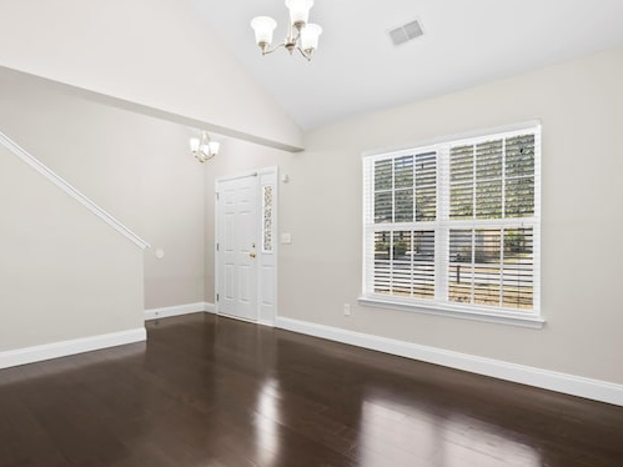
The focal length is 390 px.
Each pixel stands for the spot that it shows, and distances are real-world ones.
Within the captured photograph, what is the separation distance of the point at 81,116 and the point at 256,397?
4.48 meters

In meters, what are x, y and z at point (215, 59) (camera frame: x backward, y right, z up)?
(-3.96, -0.99, 1.77)

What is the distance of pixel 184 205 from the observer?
6352mm

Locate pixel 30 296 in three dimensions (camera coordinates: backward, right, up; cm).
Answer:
(-374, -281, -63)

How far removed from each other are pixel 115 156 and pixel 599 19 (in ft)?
18.1

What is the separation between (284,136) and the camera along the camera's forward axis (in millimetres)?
4754

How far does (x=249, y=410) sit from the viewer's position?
275cm

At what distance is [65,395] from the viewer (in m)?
2.94

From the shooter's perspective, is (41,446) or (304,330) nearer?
(41,446)

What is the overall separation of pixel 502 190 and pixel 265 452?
9.33ft

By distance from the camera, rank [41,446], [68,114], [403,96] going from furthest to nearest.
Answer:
1. [68,114]
2. [403,96]
3. [41,446]

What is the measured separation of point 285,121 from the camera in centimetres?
479

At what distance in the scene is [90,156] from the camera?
5232 mm

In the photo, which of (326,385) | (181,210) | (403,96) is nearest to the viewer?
(326,385)

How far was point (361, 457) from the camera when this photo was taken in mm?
2162

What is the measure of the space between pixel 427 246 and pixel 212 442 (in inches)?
106

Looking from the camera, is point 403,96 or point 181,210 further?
point 181,210

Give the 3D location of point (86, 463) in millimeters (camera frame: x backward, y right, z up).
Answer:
(-2028, -1221, -1250)

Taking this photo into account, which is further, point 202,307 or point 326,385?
point 202,307

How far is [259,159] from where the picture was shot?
571cm

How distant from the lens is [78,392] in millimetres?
2992

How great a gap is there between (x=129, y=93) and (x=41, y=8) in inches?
30.4

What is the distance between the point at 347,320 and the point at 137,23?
366 centimetres
